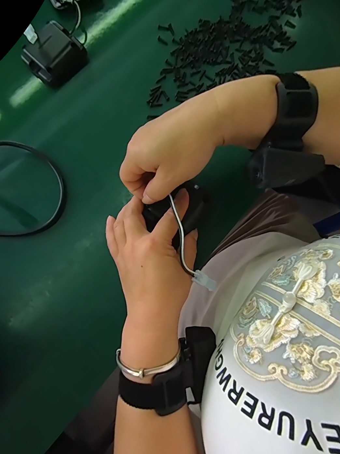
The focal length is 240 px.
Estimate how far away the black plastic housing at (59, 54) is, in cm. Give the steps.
Edge pixels: (38, 31), (78, 72)
True size ≈ 7.7 cm
Size in the image = √((78 − 38)² + (72 − 31)²) = 57 px
Depth = focal length × true size ÷ size in the image = 240 × 7.7 ÷ 57 = 32.4 cm
